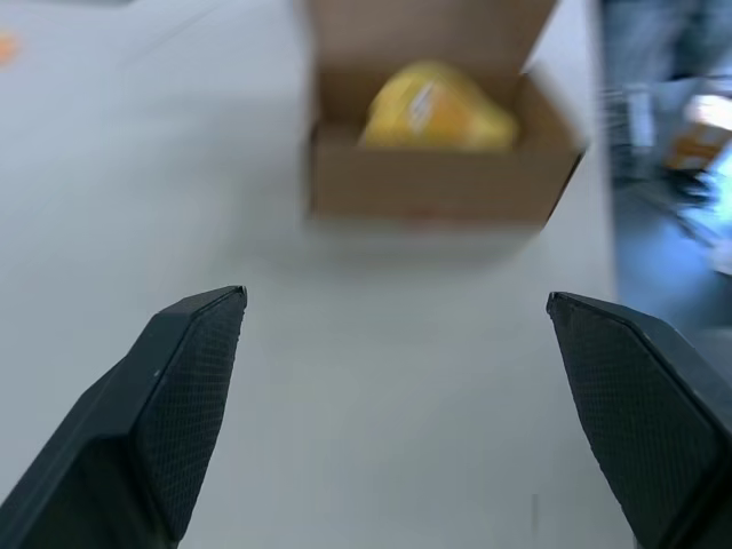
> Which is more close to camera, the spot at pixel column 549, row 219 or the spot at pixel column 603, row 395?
The spot at pixel column 603, row 395
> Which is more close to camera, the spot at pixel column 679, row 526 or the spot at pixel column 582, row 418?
The spot at pixel column 679, row 526
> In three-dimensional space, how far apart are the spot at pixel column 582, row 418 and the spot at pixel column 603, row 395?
0.4 inches
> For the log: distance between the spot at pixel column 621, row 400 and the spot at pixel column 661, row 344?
0.4 inches
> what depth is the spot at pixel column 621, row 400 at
2.9 inches
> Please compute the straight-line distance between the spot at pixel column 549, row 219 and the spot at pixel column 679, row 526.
9.4 inches
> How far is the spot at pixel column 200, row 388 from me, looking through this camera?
2.9 inches
